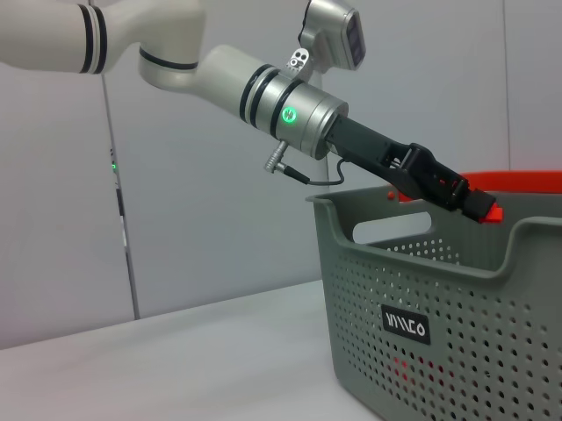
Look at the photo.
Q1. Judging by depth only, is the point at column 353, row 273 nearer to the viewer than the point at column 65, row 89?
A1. yes

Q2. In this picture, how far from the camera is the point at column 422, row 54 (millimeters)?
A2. The depth is 749 millimetres.

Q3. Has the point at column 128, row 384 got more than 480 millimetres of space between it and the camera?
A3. yes

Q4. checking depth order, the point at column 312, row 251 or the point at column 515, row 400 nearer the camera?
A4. The point at column 515, row 400 is in front.

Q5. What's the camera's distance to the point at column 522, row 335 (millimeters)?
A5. Looks like 319 millimetres.

